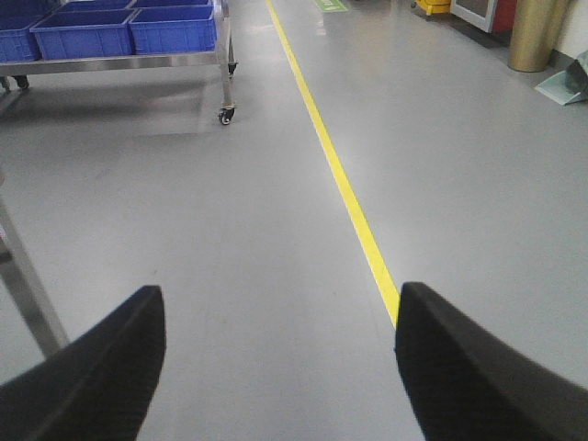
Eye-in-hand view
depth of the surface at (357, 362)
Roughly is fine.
around 124 centimetres

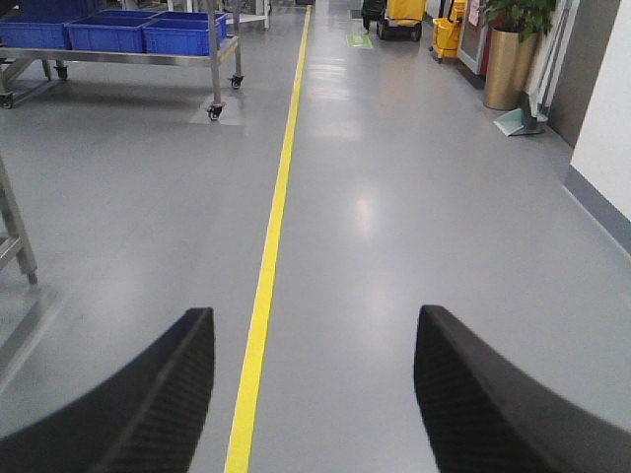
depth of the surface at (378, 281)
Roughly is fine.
around 181 centimetres

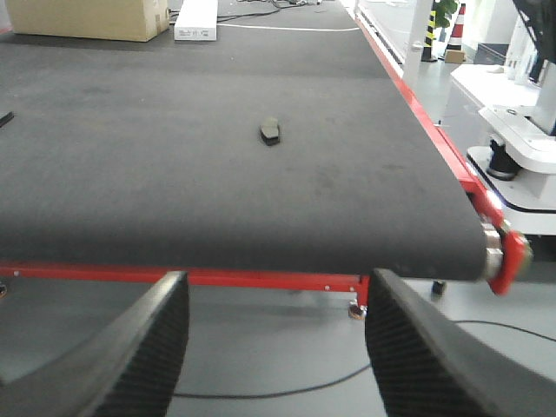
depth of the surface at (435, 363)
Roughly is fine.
around 8 centimetres

